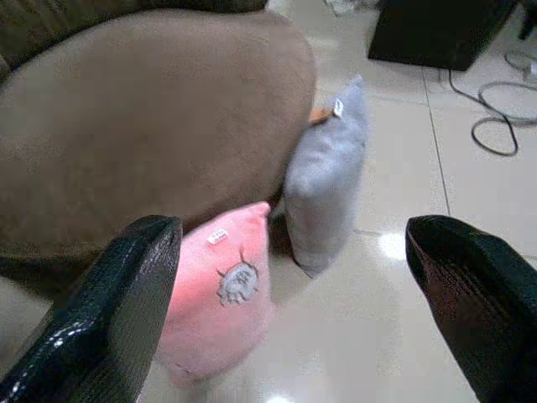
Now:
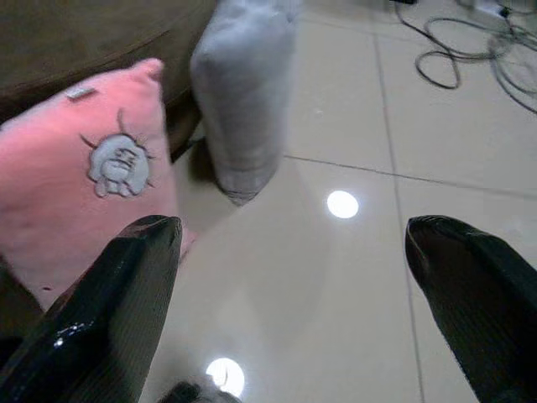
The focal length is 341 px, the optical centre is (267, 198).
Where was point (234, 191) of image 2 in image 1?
[309, 265]
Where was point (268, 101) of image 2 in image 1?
[345, 209]
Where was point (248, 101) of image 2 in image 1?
[330, 213]
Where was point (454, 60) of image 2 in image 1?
[510, 125]
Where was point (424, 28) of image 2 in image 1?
[478, 95]
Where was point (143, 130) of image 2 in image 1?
[254, 256]
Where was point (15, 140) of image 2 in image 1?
[177, 276]
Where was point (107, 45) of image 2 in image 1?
[227, 184]
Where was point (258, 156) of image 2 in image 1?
[332, 242]
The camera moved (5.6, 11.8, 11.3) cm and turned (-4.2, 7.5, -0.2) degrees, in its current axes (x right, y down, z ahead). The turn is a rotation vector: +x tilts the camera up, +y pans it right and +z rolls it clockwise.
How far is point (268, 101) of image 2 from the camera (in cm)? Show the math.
Match in image 1: (345, 209)
Lens distortion: small
Without the rotation = (345, 209) rotated by (4.2, -7.5, 0.2) degrees = (299, 184)
Parallax in y = 184 − 101 = 83 px
Pixels from centre = 184 − 198 = -14 px
Depth = (focal length × move down − pixels from centre × move ahead) / parallax = (341 × 11.8 − (-14) × 11.3) / 83 = (4023.8 − (-158.2)) / 83 = 4182 / 83 = 50.4 cm
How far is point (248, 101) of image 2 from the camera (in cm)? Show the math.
Match in image 1: (330, 213)
Lens distortion: small
Without the rotation = (330, 213) rotated by (4.2, -7.5, 0.2) degrees = (285, 188)
Parallax in y = 188 − 101 = 87 px
Pixels from centre = 188 − 198 = -10 px
Depth = (focal length × move down − pixels from centre × move ahead) / parallax = (341 × 11.8 − (-10) × 11.3) / 87 = (4023.8 − (-113)) / 87 = 4136.8 / 87 = 47.5 cm
